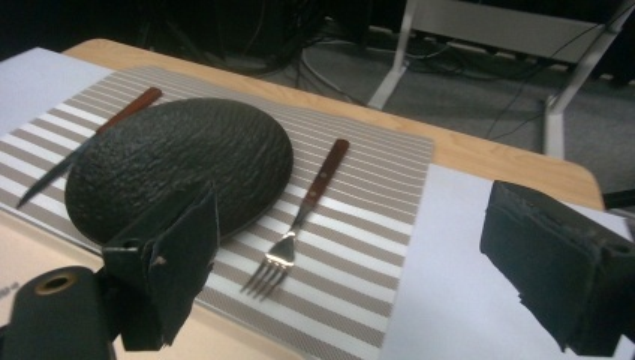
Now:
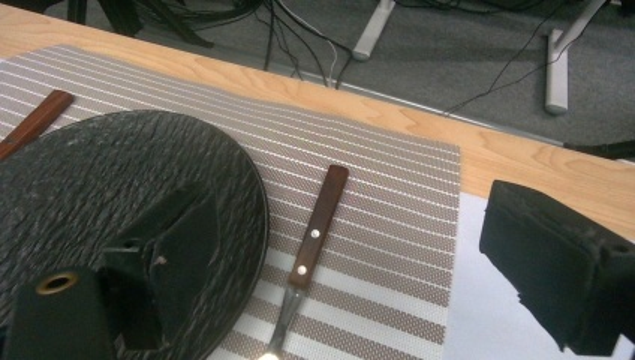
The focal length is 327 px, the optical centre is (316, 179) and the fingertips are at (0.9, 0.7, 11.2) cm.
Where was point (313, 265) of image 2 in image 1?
[319, 194]
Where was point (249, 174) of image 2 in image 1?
[281, 137]
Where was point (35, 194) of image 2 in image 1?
[133, 143]
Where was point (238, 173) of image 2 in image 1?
[274, 136]
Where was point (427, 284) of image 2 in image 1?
[399, 211]
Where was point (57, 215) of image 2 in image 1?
[148, 156]
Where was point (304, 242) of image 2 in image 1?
[316, 180]
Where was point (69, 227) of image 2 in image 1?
[155, 164]
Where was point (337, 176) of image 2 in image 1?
[341, 144]
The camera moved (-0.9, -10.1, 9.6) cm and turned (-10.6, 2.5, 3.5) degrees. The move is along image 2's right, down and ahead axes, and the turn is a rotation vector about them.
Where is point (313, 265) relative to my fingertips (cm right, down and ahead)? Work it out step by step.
Match in image 1: (319, 194)
Lens distortion: small
Corrected for the turn = (319, 194) rotated by (10.6, -2.5, -3.5) degrees = (304, 133)
Shift in y = 133 - 265 = -132 px
Pixels from centre = 133 - 179 = -46 px
Depth = (focal length · move down - pixels from centre · move ahead) / shift = (327 · (-10.1) - (-46) · 9.6) / (-132) = (-3302.7 - (-441.6)) / (-132) = -2861.1 / (-132) = 21.7 cm
Right of the camera = (x - centre x) · depth / focal length = (313 - 316) · 21.7 / 327 = -0.2 cm
Down from the camera = (y - centre y) · depth / focal length = (265 - 179) · 21.7 / 327 = 5.7 cm
Offset = (right, down, depth) - fingertips = (-0.2, 5.7, 21.7) - (0.9, 0.7, 11.2) = (-1.1, 5.0, 10.5) cm
Between the fingers? no
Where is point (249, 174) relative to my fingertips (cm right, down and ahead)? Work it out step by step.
Match in image 1: (281, 137)
Lens distortion: small
Corrected for the turn = (281, 137) rotated by (10.6, -2.5, -3.5) degrees = (260, 76)
Shift in y = 76 - 174 = -98 px
Pixels from centre = 76 - 179 = -103 px
Depth = (focal length · move down - pixels from centre · move ahead) / shift = (327 · (-10.1) - (-103) · 9.6) / (-98) = (-3302.7 - (-988.8)) / (-98) = -2313.9 / (-98) = 23.6 cm
Right of the camera = (x - centre x) · depth / focal length = (249 - 316) · 23.6 / 327 = -4.8 cm
Down from the camera = (y - centre y) · depth / focal length = (174 - 179) · 23.6 / 327 = -0.4 cm
Offset = (right, down, depth) - fingertips = (-4.8, -0.4, 23.6) - (0.9, 0.7, 11.2) = (-5.7, -1.1, 12.4) cm
Between the fingers? no
